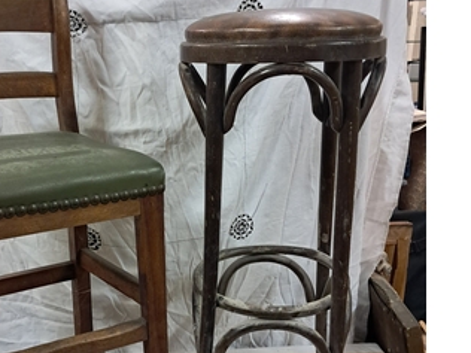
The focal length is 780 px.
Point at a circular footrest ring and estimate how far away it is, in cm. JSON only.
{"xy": [267, 313], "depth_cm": 133.9}
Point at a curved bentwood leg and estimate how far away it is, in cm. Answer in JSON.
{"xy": [209, 252], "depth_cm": 130.7}
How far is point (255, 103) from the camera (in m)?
1.679
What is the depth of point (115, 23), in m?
1.630
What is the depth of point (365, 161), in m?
1.725
